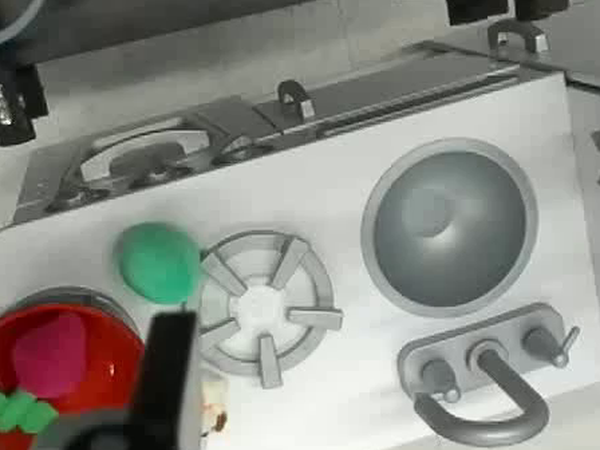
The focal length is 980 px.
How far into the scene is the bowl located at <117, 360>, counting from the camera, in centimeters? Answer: 80.3
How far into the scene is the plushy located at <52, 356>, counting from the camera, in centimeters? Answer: 79.1
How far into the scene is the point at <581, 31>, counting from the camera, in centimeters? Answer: 100.8
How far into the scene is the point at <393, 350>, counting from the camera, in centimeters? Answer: 88.7
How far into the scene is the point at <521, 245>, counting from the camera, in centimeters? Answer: 86.7
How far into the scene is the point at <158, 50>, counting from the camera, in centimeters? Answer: 122.4
